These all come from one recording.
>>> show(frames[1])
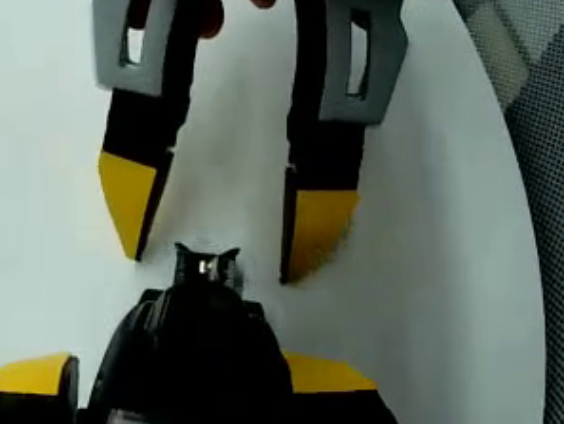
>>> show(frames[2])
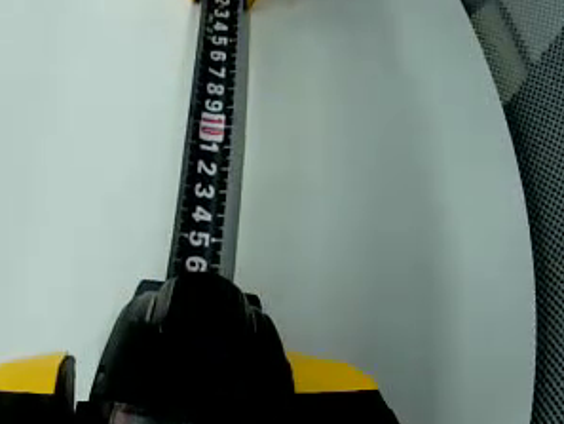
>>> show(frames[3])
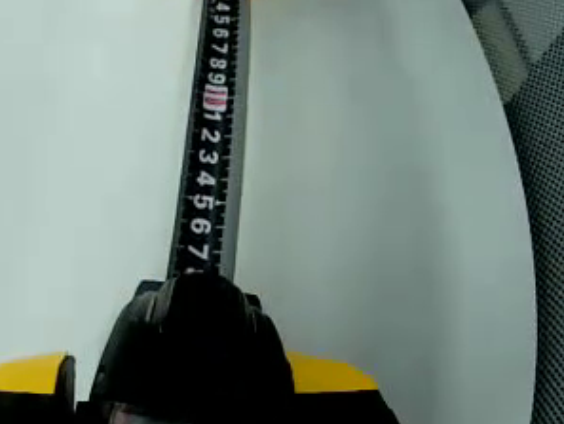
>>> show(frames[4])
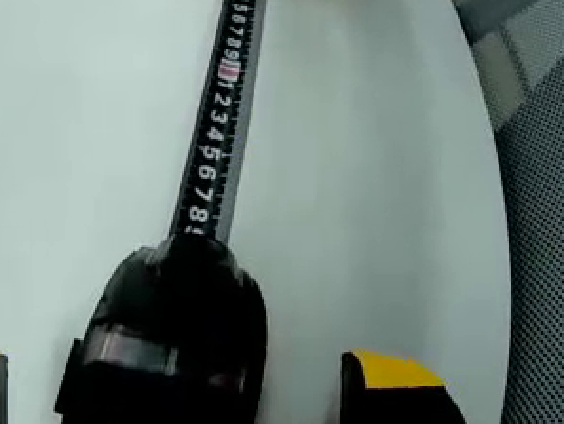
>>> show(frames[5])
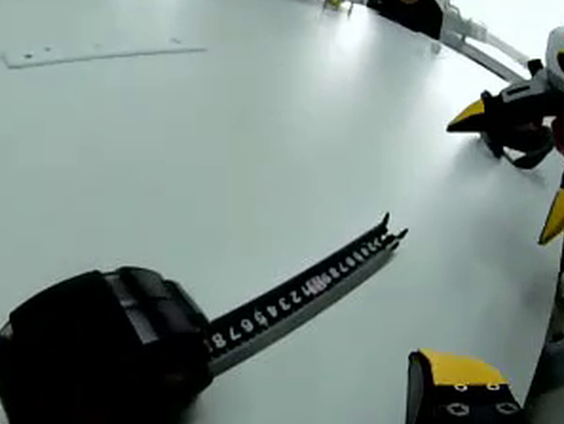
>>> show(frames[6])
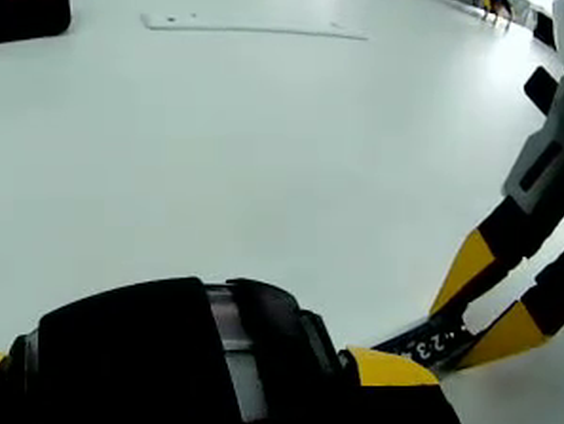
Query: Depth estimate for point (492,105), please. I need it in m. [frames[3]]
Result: 0.240
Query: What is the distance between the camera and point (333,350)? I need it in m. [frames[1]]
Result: 0.174
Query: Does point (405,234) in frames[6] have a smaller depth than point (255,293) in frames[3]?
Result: Nope
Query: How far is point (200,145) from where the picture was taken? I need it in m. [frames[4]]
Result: 0.181
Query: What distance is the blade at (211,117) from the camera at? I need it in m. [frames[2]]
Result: 0.185
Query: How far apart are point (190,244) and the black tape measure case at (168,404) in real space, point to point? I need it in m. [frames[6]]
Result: 0.136
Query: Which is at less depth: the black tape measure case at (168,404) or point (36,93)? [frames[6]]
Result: black tape measure case at (168,404)
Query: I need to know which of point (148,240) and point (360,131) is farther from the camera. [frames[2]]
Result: point (360,131)
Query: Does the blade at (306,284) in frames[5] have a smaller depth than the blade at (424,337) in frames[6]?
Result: Nope
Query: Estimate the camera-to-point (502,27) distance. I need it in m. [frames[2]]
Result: 0.282
